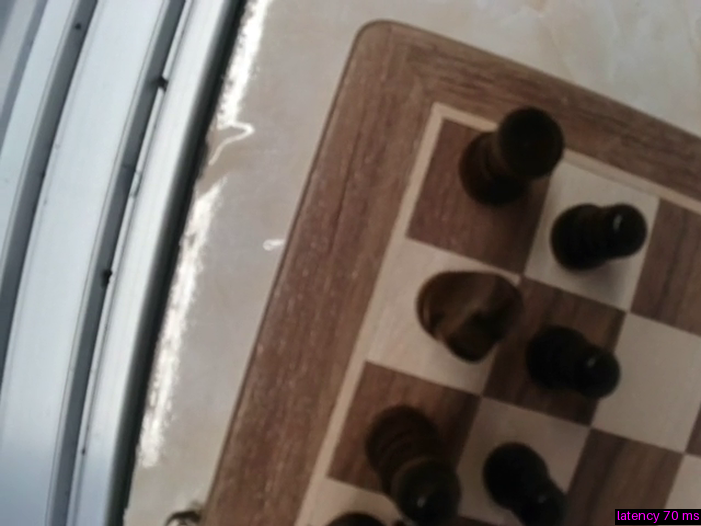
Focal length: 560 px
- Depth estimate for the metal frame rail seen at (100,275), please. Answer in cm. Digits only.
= 15.6
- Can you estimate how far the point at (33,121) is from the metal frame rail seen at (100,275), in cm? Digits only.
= 5.2
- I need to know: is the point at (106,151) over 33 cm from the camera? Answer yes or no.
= No
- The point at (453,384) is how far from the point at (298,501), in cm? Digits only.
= 4.7
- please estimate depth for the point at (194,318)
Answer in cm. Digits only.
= 15.5
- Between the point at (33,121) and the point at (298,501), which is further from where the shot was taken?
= point at (33,121)
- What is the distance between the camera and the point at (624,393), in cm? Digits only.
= 13.1
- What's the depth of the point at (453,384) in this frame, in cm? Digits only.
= 13.1
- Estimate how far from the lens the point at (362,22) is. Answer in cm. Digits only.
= 15.8
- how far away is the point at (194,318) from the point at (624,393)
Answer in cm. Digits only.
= 11.7
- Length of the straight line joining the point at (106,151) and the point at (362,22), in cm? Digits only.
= 8.5
